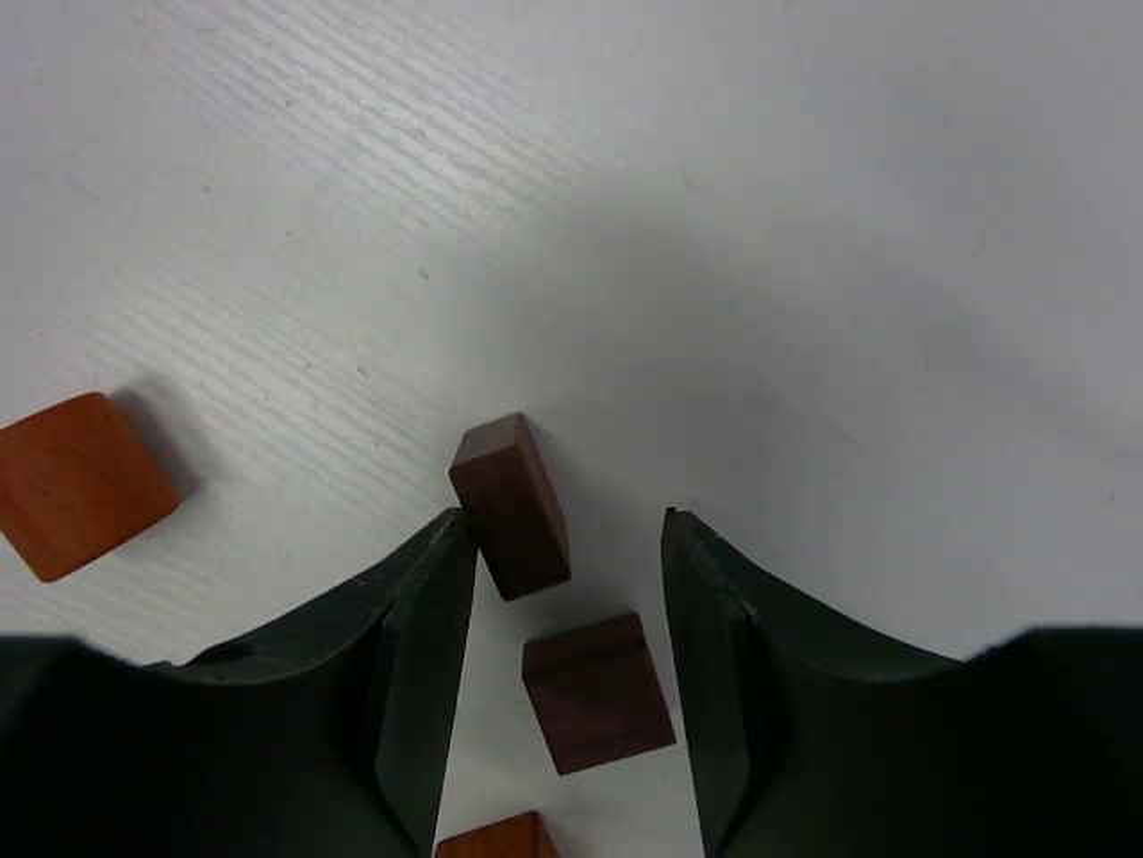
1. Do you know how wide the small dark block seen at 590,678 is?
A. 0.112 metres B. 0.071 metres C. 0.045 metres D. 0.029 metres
D.
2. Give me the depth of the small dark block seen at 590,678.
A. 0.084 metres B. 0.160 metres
B.
